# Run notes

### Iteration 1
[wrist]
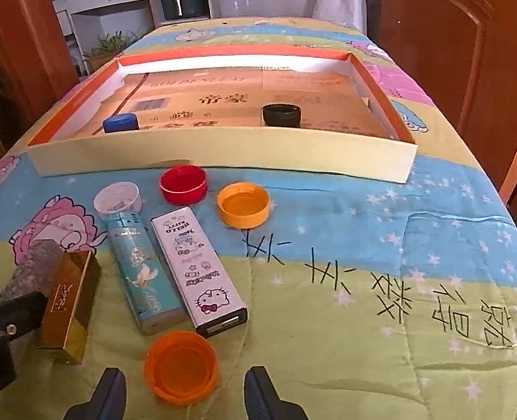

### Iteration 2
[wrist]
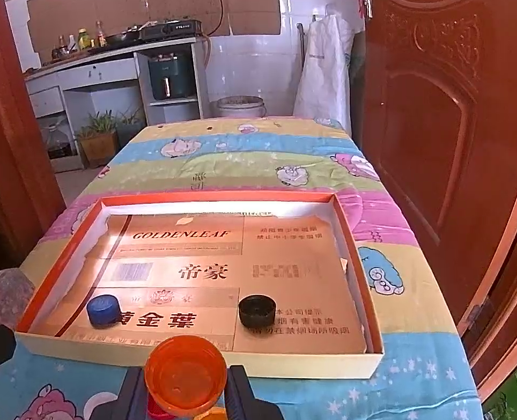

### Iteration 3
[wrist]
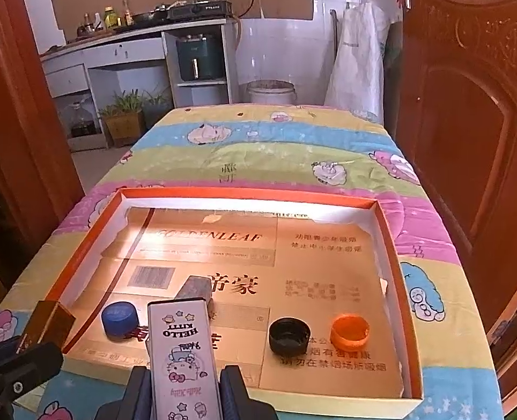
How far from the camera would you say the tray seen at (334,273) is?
The depth is 299 millimeters.
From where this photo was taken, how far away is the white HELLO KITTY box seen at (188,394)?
About 100 millimeters.
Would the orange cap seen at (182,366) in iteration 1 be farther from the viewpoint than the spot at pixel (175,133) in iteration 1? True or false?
false
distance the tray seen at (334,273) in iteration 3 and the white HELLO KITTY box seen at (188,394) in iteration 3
Approximately 221 millimeters.
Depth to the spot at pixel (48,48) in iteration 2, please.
I'd estimate 1923 millimeters.
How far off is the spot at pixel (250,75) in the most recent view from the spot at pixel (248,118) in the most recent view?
About 1629 millimeters, straight-line.
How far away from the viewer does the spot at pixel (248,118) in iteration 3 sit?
The depth is 682 millimeters.
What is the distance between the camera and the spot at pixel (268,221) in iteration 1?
It's 194 millimeters away.
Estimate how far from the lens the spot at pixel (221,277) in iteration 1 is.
153 millimeters, roughly.
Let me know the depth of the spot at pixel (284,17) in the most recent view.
Roughly 1938 millimeters from the viewpoint.
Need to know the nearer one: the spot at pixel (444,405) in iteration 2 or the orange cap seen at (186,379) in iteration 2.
That's the orange cap seen at (186,379) in iteration 2.
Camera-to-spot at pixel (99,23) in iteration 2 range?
Close to 1896 millimeters.
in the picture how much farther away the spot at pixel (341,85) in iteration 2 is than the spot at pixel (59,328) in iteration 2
It's 1298 millimeters farther away.
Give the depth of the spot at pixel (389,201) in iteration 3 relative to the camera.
Depth: 412 millimeters.
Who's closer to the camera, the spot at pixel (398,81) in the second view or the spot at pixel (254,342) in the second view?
The spot at pixel (254,342) in the second view, it seems.
